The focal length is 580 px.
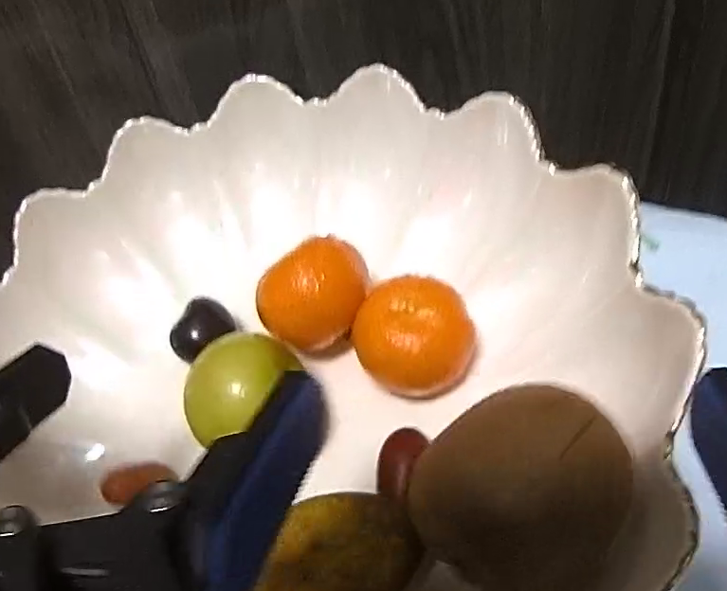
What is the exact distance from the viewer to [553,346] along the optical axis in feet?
0.670

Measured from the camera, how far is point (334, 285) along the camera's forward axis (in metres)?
0.214

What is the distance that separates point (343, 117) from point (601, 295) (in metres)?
0.141

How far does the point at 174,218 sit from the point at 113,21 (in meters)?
0.174

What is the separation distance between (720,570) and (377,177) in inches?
8.35

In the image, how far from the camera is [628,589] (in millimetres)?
119

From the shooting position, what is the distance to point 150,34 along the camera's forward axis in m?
0.350

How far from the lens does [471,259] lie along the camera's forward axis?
0.238 m

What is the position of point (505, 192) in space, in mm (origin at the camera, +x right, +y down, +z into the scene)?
(56, -40, 222)

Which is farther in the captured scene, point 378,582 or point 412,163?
point 412,163

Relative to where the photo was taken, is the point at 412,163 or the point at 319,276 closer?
the point at 319,276

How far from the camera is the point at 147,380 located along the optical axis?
0.818 feet

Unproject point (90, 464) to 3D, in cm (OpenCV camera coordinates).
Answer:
(-12.0, 7.4, 22.5)

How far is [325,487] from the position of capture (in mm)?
208

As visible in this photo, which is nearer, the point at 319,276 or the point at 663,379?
the point at 663,379

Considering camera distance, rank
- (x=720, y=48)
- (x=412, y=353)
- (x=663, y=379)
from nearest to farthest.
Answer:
(x=663, y=379), (x=412, y=353), (x=720, y=48)

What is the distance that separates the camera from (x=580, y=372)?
0.189m

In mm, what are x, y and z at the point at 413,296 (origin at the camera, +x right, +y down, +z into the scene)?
(18, 0, 205)

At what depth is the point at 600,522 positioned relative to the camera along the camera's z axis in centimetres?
13.0

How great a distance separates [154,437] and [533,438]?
163 mm

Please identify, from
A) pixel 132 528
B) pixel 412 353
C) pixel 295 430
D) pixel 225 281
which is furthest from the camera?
pixel 225 281

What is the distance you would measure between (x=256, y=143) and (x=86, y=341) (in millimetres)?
123

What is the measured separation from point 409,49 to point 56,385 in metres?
0.357
